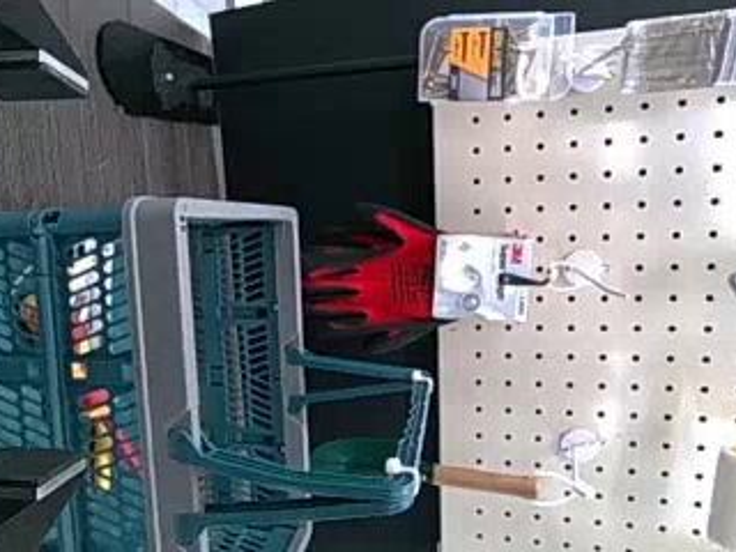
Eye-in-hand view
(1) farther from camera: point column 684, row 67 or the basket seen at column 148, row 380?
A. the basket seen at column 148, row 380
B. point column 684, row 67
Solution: B
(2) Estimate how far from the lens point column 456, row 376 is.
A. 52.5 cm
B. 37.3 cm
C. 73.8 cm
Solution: A
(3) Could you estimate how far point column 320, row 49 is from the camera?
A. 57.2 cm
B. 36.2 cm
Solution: A
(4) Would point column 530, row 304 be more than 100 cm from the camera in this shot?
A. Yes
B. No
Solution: B
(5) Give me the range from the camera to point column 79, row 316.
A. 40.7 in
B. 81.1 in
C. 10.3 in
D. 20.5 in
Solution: C
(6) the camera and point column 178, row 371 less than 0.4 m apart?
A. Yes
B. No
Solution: A
